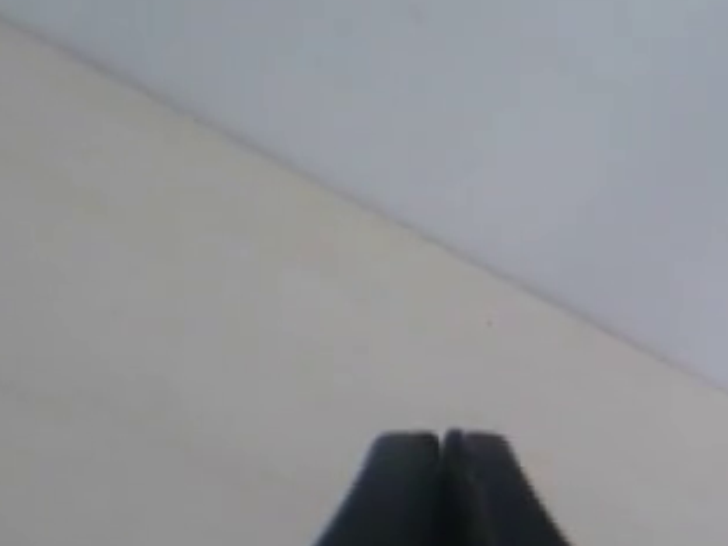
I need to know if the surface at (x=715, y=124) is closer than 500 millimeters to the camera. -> no
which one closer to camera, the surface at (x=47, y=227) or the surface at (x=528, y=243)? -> the surface at (x=47, y=227)
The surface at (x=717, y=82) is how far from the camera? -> 663 millimeters
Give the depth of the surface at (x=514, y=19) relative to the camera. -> 646 millimeters
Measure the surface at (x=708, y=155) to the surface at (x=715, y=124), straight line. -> 21 millimeters
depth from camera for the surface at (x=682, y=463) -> 680 millimeters
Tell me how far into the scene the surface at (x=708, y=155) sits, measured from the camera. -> 691 millimeters
